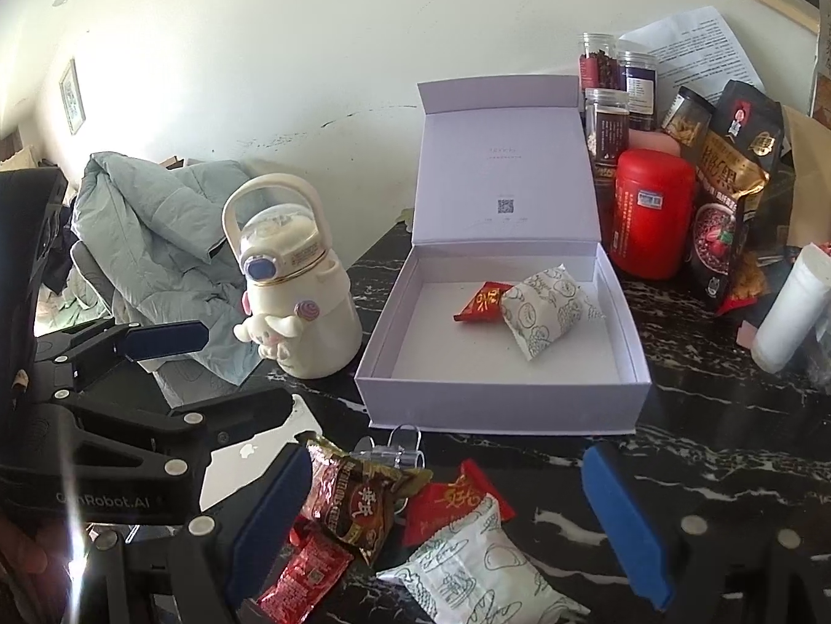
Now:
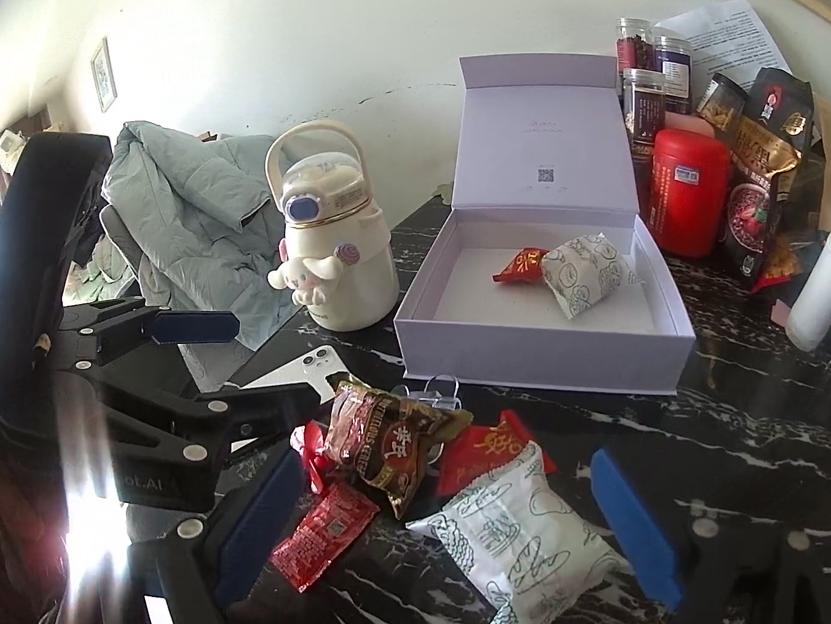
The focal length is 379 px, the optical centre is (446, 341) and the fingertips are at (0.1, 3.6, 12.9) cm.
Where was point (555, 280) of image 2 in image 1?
[514, 320]
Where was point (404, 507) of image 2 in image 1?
[374, 557]
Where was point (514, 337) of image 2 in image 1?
[470, 392]
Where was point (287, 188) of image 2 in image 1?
[245, 246]
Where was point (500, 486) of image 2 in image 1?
[458, 542]
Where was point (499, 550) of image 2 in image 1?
[457, 603]
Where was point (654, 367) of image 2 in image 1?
[611, 409]
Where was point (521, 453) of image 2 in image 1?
[479, 506]
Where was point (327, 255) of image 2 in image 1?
[288, 314]
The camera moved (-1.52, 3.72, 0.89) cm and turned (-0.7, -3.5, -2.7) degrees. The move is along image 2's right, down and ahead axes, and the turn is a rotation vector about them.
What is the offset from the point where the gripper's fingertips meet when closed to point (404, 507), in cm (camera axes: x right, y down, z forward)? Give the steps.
Same point in image 1: (374, 557)
Lens distortion: too large to triangulate
Depth ≈ 21.2 cm
Right of the camera ≈ -2.6 cm
Down from the camera ≈ 10.0 cm
Offset = (right, down, depth) − fingertips = (-2.6, 10.0, 21.2) − (0.1, 3.6, 12.9) = (-2.7, 6.4, 8.3) cm
Would the fingertips close on that exact spot? no
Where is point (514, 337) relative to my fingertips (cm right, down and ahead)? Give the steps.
Same point in image 1: (470, 392)
Lens distortion: small
With the camera's turn undone = (470, 392) rotated by (0.7, 3.5, 2.7) degrees = (491, 389)
Disparity in y = 389 − 337 = 52 px
Pixels from centre = 389 − 341 = 48 px
Depth = (focal length × move down − pixels from centre × move ahead) / disparity = (379 × 3.72 − 48 × 0.89) / 52 = (1409.88 − 42.72) / 52 = 1367.16 / 52 = 26.3 cm
Right of the camera = (x − centre x) × depth / focal length = (514 − 446) × 26.3 / 379 = 4.7 cm
Down from the camera = (y − centre y) × depth / focal length = (337 − 341) × 26.3 / 379 = -0.3 cm
Offset = (right, down, depth) − fingertips = (4.7, -0.3, 26.3) − (0.1, 3.6, 12.9) = (4.6, -3.9, 13.4) cm
Would the fingertips close on that exact spot? no
